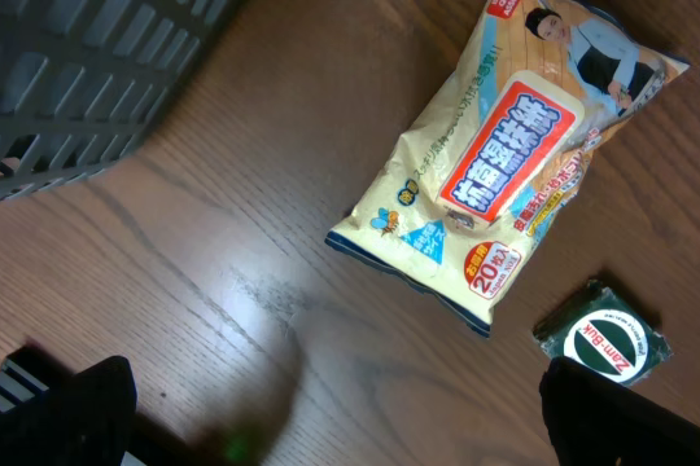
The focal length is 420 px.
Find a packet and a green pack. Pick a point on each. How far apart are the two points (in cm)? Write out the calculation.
Packet: at (554, 79), depth ≈ 24.1 cm
Green pack: at (594, 332), depth ≈ 29.3 cm
Gap across the image ≈ 16.7 cm
Depth gap = 29.3 − 24.1 = 5.2 cm
Total distance = √(gap across the image² + depth gap²) = √(16.7² + 5.2²) = 17.5 cm
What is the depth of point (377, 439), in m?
0.35
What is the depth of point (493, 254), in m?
0.28
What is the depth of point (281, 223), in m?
0.32
